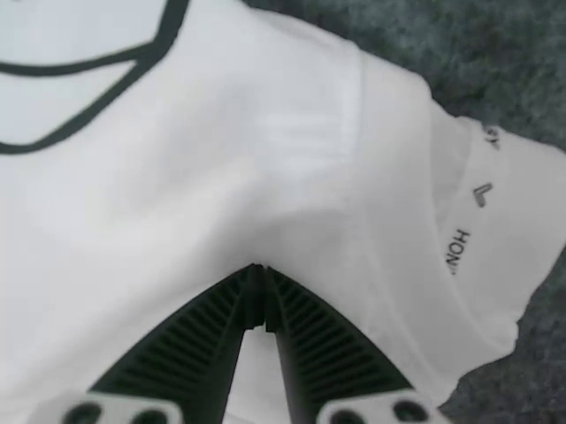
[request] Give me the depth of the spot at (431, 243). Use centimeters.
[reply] 13.3 cm.
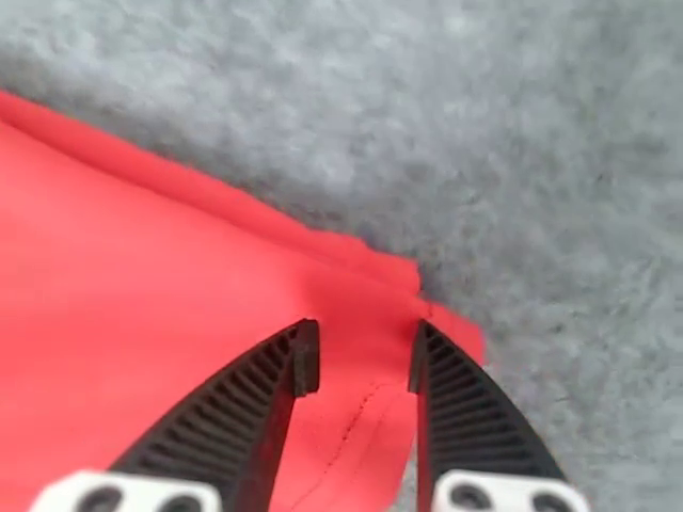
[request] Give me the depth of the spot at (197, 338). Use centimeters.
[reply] 14.3 cm.
